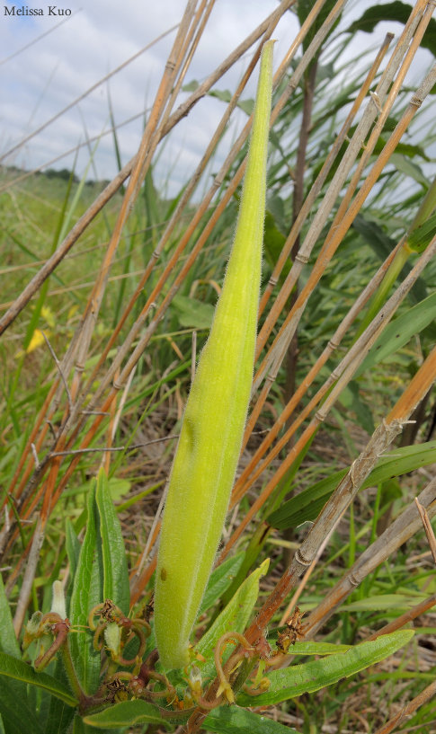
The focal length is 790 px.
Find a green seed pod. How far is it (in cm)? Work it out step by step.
Pixel: (213, 414)
Edge pixels: (168, 666), (271, 41)
Span in pixels = √((271 - 168)² + (666 - 41)²) = 633 px
Real span ≈ 11.1 cm
Depth = focal length × real span / span in pixels = 790 × 11.1 / 633 = 13.9 cm
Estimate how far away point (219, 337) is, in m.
0.14
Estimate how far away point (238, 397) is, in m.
0.14
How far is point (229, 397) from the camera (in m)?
0.14
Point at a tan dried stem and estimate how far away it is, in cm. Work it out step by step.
Pixel: (318, 184)
Edge pixels: (259, 351), (388, 33)
Span in pixels = √((388 - 259)² + (351 - 33)²) = 343 px
Real span ≈ 8.7 cm
Depth = focal length × real span / span in pixels = 790 × 8.7 / 343 = 20.0 cm
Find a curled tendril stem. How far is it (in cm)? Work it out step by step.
Pixel: (235, 659)
Edge pixels: (218, 697), (235, 632)
Span in pixels = √((235 - 218)² + (697 - 632)²) = 67 px
Real span ≈ 1.2 cm
Depth = focal length × real span / span in pixels = 790 × 1.2 / 67 = 14.1 cm
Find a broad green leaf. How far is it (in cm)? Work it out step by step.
Pixel: (86, 601)
Edge pixels: (83, 687), (93, 481)
Span in pixels = √((93 - 83)² + (687 - 481)²) = 206 px
Real span ≈ 4.5 cm
Depth = focal length × real span / span in pixels = 790 × 4.5 / 206 = 17.3 cm
